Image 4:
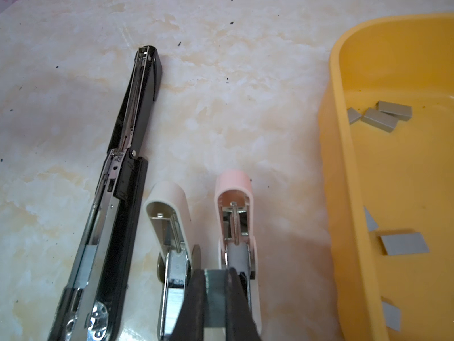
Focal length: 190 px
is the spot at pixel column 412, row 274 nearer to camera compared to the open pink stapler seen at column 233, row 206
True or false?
False.
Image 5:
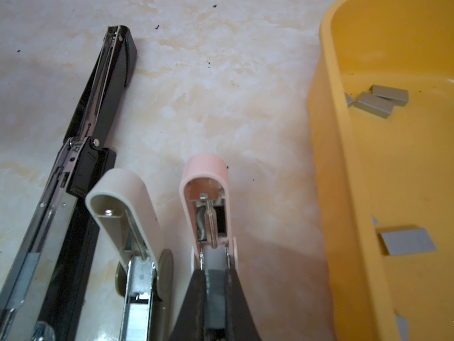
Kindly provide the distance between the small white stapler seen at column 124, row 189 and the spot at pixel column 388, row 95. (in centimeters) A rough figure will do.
21 cm.
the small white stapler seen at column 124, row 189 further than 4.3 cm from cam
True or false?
True.
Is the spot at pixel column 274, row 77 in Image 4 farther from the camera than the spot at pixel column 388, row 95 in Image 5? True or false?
True.
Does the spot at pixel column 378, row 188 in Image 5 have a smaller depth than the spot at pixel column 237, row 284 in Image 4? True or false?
False.
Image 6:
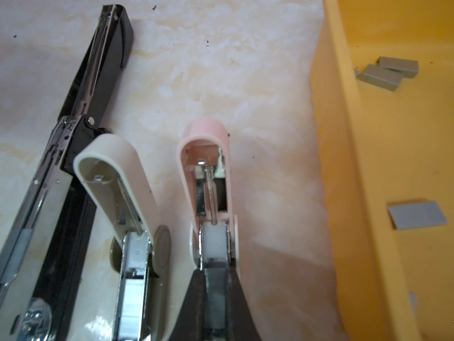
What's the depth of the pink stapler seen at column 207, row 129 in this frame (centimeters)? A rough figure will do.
7 cm.
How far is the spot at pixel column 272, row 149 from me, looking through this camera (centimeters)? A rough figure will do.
15 cm.
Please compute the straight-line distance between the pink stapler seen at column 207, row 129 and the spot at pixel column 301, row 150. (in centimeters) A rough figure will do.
10 cm.
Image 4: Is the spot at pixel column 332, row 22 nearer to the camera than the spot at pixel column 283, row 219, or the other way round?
The spot at pixel column 283, row 219.
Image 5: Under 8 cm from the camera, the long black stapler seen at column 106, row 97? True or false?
False.
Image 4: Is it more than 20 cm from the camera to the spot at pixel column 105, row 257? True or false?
False.
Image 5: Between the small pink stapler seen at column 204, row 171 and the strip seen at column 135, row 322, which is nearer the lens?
The small pink stapler.
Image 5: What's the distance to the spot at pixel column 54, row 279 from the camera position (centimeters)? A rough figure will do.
11 cm.
